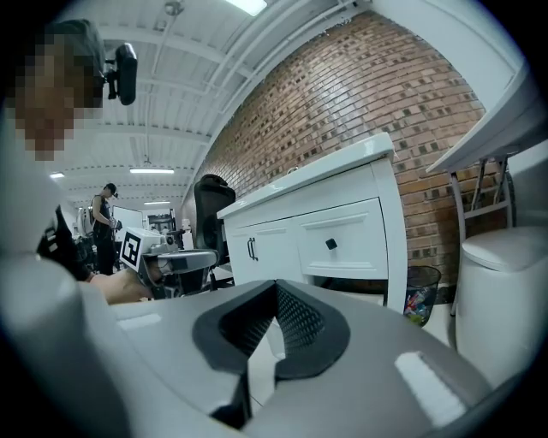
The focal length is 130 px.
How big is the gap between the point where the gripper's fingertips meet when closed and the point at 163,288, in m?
0.22

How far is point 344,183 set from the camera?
1.097ft

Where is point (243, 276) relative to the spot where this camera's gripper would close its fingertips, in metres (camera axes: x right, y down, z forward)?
(-0.203, 0.339, 0.693)

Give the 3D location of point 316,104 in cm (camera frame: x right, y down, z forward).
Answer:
(31.0, -85.5, 77.0)

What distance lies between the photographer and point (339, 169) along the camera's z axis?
1.064 feet

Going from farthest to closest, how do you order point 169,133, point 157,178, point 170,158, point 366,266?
1. point 157,178
2. point 170,158
3. point 169,133
4. point 366,266

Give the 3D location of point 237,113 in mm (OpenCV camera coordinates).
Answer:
(-556, -1540, 1562)

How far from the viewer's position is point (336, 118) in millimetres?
695

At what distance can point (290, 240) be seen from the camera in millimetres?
492

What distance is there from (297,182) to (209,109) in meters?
2.62

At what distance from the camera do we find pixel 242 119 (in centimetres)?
147.3

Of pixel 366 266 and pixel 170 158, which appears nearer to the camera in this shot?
pixel 366 266

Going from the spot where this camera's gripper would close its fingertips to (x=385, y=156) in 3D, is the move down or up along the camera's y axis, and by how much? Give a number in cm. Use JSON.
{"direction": "up", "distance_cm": 20.4}

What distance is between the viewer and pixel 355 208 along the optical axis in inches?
12.46

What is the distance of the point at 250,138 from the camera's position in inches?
54.13

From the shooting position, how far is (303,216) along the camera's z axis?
0.44m

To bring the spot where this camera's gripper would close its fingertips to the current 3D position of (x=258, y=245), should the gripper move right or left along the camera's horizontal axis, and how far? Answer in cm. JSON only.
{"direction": "left", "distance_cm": 8.1}

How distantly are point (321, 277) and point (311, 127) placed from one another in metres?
0.99

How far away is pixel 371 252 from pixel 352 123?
79.1 cm

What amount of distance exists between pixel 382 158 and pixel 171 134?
3356mm

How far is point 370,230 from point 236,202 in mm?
624

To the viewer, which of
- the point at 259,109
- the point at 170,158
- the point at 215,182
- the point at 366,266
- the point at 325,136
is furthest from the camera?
the point at 170,158

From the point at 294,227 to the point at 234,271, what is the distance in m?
0.68

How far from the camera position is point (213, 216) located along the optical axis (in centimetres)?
104.8

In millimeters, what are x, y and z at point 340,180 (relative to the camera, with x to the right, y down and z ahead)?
(187, -108, 342)

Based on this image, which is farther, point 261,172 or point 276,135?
point 261,172

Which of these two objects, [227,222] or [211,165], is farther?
[211,165]
